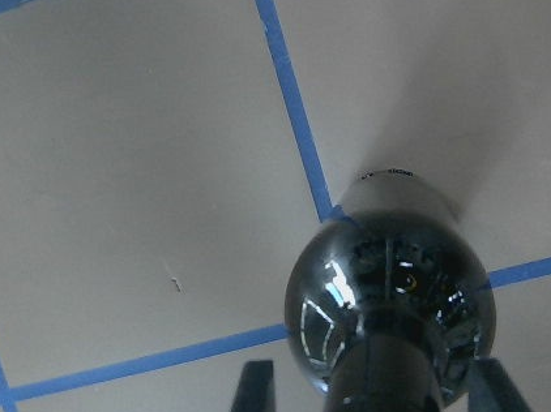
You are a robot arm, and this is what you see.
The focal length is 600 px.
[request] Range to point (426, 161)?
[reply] The camera is 0.340m from point (426, 161).
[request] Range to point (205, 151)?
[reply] The camera is 0.365m from point (205, 151).
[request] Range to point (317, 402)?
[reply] The camera is 0.381m from point (317, 402).
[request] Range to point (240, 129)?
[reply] The camera is 0.358m from point (240, 129).
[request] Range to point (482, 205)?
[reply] The camera is 0.338m from point (482, 205).
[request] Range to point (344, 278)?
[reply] The camera is 0.194m from point (344, 278).
